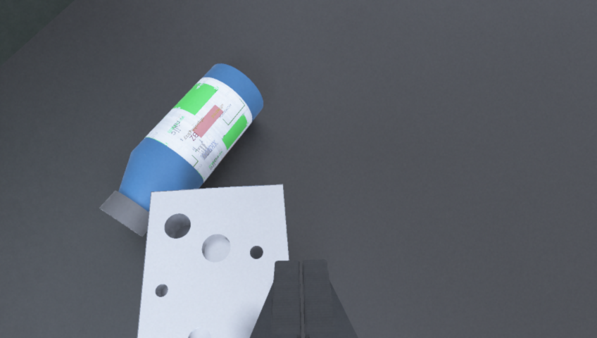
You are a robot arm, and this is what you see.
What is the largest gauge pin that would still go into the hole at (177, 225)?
1.2 cm.

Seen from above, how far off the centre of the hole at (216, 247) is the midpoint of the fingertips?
3.8 cm.

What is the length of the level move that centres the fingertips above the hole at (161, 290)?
5.7 cm.

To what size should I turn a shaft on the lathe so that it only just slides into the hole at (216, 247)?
1.3 cm.

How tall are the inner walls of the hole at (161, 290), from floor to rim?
0.8 cm.

